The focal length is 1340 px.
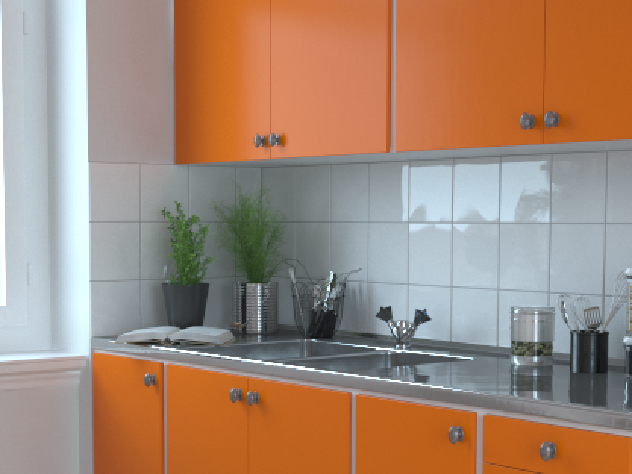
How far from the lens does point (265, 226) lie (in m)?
4.26

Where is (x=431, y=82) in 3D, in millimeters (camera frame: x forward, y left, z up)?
(3460, -293, 391)

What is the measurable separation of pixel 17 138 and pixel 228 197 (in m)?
0.72

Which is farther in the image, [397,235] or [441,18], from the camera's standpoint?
[397,235]

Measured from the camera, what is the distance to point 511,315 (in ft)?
11.3

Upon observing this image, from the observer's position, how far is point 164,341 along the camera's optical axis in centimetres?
399

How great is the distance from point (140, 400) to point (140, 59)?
3.63ft

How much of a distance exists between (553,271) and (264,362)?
0.82 meters

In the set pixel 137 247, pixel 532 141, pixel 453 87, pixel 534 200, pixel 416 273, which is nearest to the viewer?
pixel 532 141

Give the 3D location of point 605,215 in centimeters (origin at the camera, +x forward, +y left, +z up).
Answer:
(348, -75, 5)

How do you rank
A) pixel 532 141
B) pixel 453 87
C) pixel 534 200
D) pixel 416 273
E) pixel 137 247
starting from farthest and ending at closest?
pixel 137 247, pixel 416 273, pixel 534 200, pixel 453 87, pixel 532 141

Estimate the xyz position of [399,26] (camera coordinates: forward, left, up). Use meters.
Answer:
(3.56, -0.22, 0.55)

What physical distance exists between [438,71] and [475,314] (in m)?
0.77

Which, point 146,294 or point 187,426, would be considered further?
point 146,294

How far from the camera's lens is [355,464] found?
3.22 meters

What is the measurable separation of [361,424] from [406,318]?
903 mm

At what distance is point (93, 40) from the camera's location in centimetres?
423

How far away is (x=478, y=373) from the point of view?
3.25 meters

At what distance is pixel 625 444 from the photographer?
8.48 feet

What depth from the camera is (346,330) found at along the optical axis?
429 centimetres

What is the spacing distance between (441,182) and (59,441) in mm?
1469

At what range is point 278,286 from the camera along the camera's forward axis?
4.43m

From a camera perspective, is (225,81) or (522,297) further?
(225,81)
